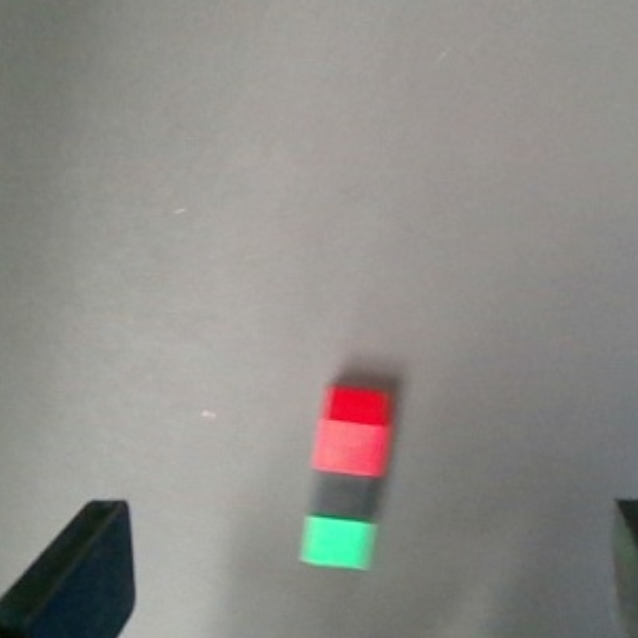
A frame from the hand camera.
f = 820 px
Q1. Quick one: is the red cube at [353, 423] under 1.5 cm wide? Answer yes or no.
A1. No.

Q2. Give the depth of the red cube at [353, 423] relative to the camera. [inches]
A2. 17.8 in.

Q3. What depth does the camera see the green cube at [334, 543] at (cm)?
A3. 48.7 cm.

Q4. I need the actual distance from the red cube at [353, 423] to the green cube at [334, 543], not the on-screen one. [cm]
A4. 8.9 cm.

